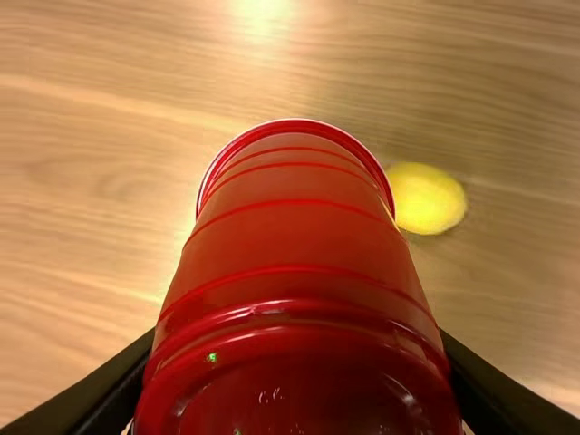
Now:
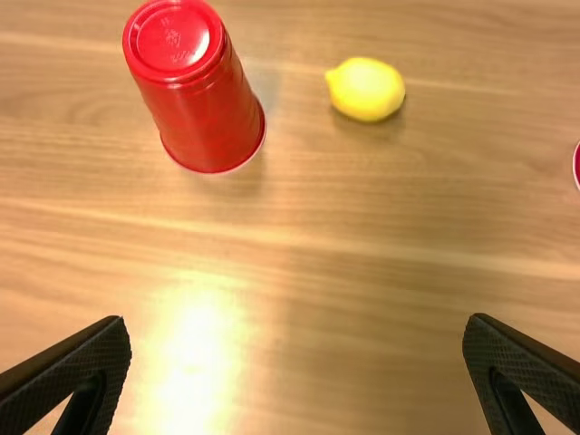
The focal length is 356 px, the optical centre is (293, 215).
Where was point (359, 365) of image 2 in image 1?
out of view
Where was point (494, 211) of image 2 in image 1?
[526, 336]
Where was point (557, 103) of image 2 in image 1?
out of view
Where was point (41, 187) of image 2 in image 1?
[82, 262]
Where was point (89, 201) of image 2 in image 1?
[128, 281]
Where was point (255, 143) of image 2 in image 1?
hidden
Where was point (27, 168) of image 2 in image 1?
[66, 241]
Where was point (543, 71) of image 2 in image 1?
out of view
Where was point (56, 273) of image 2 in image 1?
[108, 341]
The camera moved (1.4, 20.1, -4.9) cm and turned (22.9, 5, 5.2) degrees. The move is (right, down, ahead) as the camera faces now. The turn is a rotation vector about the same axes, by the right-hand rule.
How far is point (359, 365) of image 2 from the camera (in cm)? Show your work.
Same point in image 1: out of view, so can't triangulate
Depth by eye ≈ 27.4 cm
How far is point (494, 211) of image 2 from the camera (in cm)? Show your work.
Same point in image 1: (526, 336)
Lens distortion: small
Without the rotation = (526, 336) rotated by (-22.9, -5, -5.2) degrees = (551, 489)
Parallax in y = 489 − 211 = 278 px
Pixels from centre = 489 − 215 = 274 px
Depth = (focal length × move down − pixels from centre × move ahead) / parallax = (356 × 20.1 − 274 × (-4.9)) / 278 = (7155.6 − (-1342.6)) / 278 = 8498.2 / 278 = 30.6 cm
